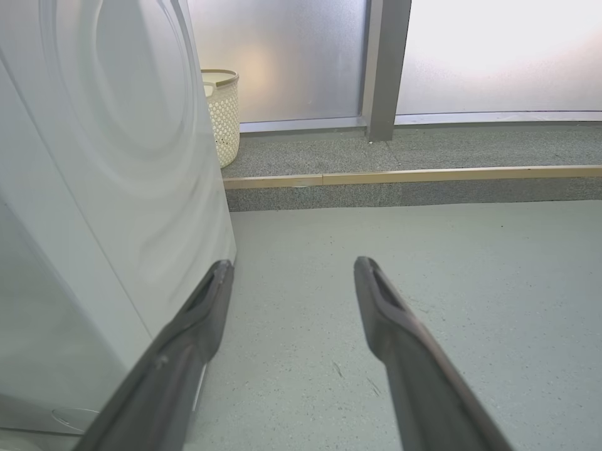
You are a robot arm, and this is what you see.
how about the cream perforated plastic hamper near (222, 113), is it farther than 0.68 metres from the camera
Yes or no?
yes
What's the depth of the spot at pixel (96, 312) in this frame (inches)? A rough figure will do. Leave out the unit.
11
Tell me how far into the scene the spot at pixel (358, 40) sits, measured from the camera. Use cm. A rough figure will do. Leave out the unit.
101
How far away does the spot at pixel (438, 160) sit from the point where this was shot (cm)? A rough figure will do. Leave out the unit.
103
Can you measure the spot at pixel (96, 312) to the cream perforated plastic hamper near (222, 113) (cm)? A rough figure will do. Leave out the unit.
72
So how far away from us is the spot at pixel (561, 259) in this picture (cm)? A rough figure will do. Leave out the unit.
83
